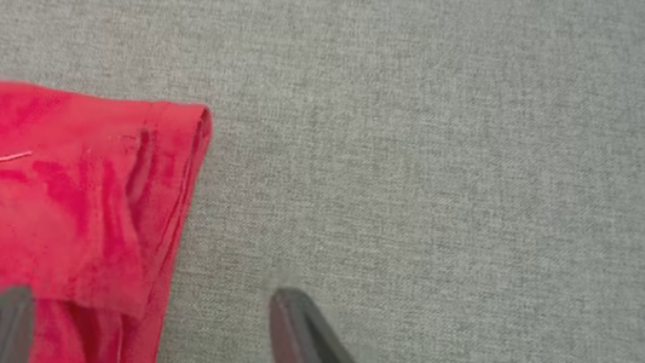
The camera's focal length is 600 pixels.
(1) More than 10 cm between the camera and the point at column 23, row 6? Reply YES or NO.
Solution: YES.
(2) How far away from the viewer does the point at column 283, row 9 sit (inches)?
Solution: 8.9
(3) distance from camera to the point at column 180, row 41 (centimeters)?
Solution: 21.1
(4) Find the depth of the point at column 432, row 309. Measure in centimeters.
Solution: 19.0
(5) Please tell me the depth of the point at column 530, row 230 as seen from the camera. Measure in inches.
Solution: 8.1
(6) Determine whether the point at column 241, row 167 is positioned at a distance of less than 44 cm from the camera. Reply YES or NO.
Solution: YES.
